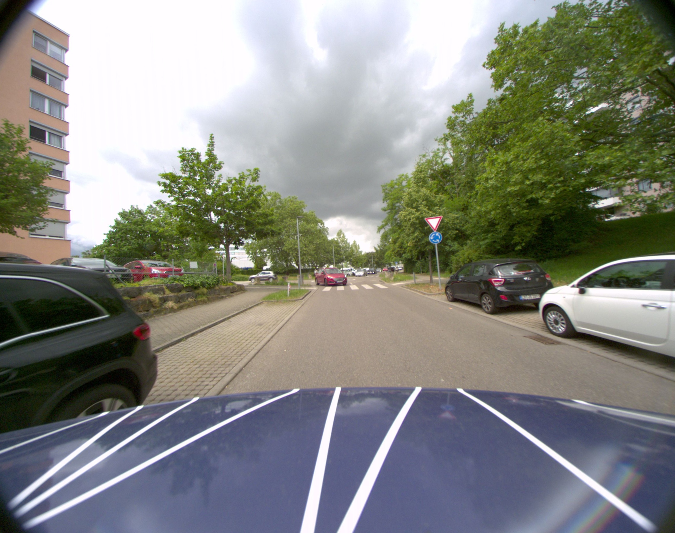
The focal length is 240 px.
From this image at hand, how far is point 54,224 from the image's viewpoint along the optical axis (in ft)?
22.8

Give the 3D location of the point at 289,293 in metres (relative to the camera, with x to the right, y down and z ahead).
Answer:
(-2.54, 1.29, 12.34)

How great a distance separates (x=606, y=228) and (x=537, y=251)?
5.29 m

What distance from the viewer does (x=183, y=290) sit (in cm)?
999

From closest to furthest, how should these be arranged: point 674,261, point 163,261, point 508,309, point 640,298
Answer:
point 640,298 < point 508,309 < point 674,261 < point 163,261

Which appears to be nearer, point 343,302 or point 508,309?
point 508,309

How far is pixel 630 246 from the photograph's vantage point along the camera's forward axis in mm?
12526

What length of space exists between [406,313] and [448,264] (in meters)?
15.8

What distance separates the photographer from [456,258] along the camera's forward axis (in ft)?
69.8

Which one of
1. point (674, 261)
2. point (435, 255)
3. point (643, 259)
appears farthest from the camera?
point (435, 255)

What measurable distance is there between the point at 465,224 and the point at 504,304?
14507mm

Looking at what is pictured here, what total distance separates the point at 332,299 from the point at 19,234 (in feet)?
34.3

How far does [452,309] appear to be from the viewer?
328 inches

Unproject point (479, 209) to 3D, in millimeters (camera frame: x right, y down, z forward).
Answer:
(7416, -3169, 12512)

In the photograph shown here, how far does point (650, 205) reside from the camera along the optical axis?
6.99m

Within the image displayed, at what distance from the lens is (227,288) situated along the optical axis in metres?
14.1

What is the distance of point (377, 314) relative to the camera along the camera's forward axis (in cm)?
819

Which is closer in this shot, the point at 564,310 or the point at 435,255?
the point at 564,310

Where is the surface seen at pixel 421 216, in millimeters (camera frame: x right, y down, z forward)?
(4714, -3017, 13475)

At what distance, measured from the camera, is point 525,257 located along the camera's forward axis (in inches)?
588

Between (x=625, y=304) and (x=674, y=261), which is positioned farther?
(x=674, y=261)

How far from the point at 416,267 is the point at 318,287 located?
17003 millimetres

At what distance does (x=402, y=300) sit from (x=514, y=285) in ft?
17.4
